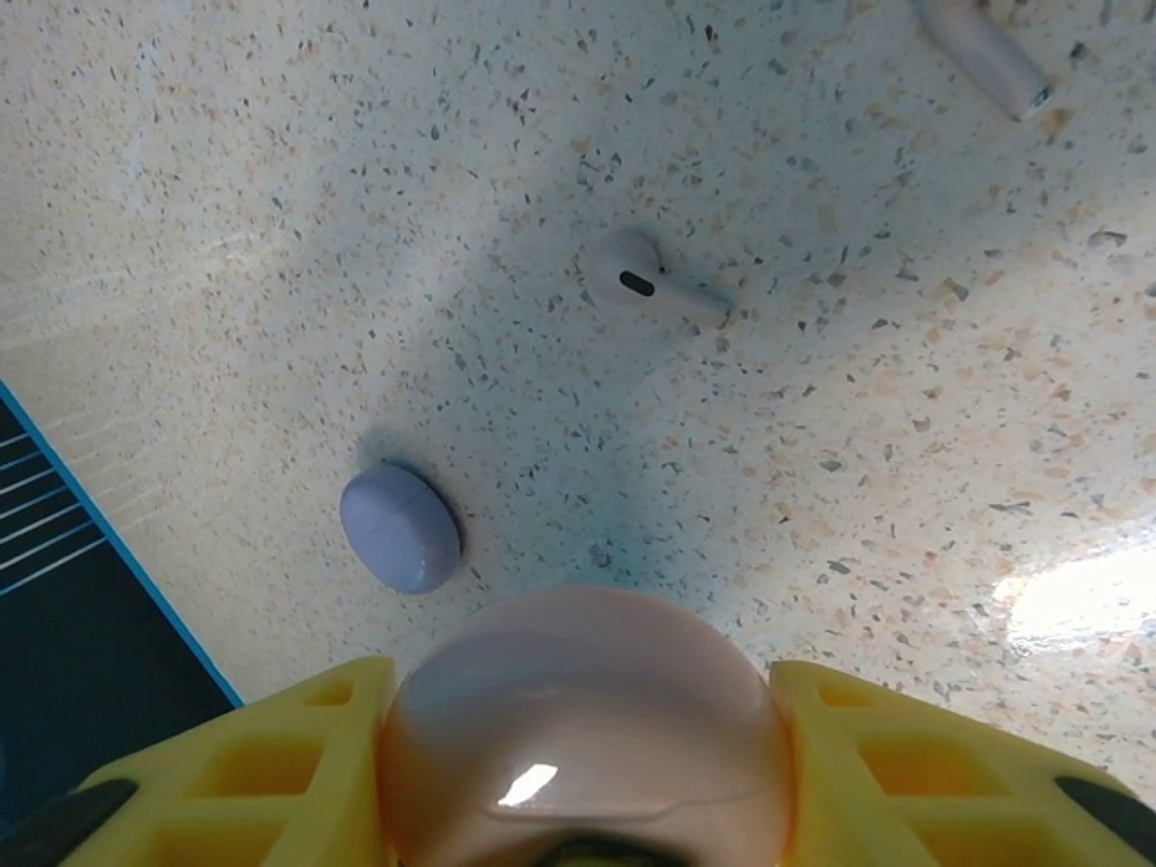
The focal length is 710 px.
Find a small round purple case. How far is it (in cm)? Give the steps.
Location: (401, 528)
Edge pixels: (358, 475), (446, 581)
Size in the image = √((446 - 358)² + (581 - 475)²) = 138 px
Real size ≈ 4.7 cm
Depth = focal length · real size / size in the image = 710 · 4.7 / 138 = 24.2 cm
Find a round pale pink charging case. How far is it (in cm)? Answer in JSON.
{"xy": [582, 714], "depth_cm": 7.4}
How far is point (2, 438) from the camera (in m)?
0.590
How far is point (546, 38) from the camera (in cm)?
14.7
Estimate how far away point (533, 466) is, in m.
0.211
